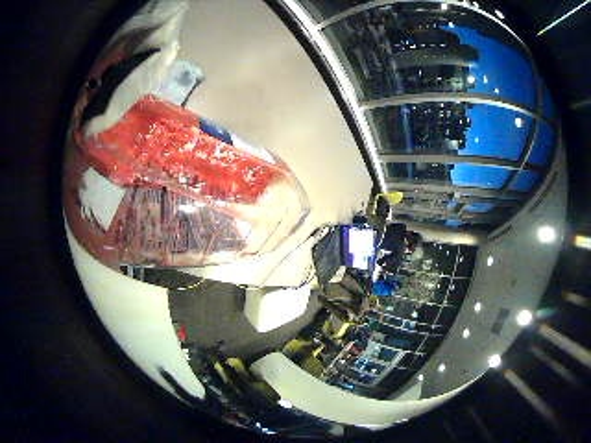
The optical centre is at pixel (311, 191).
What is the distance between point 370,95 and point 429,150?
1.551 m

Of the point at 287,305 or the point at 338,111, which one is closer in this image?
the point at 338,111

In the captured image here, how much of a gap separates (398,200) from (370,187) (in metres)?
1.591

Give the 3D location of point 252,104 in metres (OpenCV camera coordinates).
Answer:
(-0.197, -0.253, 0.374)

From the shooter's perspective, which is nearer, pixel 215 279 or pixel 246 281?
pixel 215 279

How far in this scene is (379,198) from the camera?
2578mm

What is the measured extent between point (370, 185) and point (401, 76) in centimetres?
242.5

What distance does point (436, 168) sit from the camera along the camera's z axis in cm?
300.9

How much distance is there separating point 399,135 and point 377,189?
1695 mm

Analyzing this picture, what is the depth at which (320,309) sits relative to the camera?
2.102 metres

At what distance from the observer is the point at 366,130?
7.192 ft

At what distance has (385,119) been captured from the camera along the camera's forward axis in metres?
3.096

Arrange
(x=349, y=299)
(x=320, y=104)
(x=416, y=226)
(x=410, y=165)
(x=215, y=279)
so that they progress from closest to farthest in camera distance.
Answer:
(x=215, y=279) < (x=320, y=104) < (x=349, y=299) < (x=410, y=165) < (x=416, y=226)

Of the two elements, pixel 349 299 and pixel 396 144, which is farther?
pixel 396 144

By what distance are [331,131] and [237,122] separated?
50.7cm

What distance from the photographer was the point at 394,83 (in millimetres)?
2058

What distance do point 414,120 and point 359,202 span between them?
11.526 feet

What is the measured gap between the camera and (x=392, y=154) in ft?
8.741

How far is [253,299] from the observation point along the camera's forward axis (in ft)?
3.012

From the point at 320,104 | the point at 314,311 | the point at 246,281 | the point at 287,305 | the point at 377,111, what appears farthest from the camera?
the point at 377,111

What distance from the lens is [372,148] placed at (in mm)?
2509

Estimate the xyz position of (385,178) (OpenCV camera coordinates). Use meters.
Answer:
(2.012, -0.200, 3.742)

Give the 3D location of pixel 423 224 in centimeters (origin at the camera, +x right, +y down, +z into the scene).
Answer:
(381.8, 137.7, 398.5)
